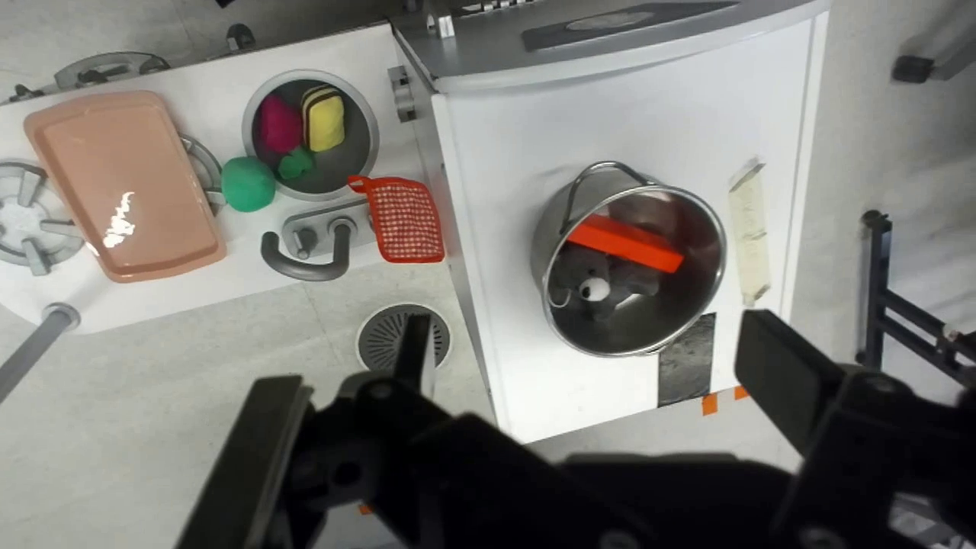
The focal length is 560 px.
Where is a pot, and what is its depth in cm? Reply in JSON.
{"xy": [614, 193], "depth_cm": 32.4}
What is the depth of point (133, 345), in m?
1.298
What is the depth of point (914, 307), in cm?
147.1
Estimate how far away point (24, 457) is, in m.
1.372
